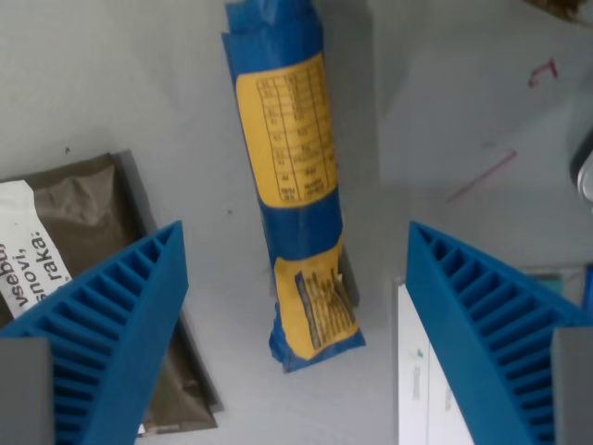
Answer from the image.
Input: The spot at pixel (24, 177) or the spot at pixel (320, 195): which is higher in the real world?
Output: The spot at pixel (320, 195) is higher.
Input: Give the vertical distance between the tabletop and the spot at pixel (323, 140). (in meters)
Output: Its height is 0.029m.
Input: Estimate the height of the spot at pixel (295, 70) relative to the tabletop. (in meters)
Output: It's 0.035m up.
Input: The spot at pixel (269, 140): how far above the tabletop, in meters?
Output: Its height is 0.033m.
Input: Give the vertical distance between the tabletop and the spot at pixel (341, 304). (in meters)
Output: It's 0.024m up.
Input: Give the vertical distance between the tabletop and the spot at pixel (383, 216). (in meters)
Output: Its height is 0.000m.
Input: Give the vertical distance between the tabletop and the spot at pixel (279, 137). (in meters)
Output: It's 0.034m up.
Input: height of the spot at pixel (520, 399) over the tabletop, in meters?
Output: Its height is 0.148m.
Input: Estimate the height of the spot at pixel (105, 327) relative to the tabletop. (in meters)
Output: It's 0.132m up.
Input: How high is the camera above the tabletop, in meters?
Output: It's 0.223m up.
